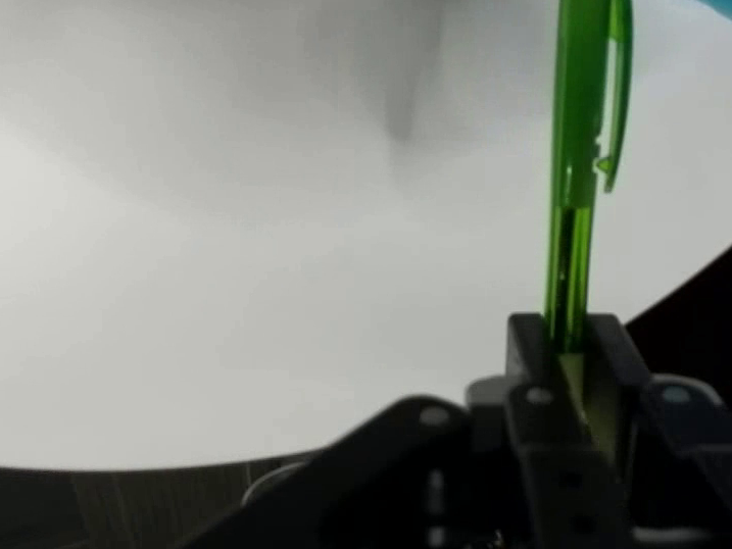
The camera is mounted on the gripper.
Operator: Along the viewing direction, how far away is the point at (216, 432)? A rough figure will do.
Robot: Depth: 28 cm.
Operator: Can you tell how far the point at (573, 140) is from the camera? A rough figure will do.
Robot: It's about 15 cm away.
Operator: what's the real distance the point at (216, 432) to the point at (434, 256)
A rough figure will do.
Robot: 10 cm
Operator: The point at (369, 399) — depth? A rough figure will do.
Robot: Depth: 30 cm.
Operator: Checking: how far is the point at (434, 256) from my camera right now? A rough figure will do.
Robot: Roughly 29 cm from the viewpoint.
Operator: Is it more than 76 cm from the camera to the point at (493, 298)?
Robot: no
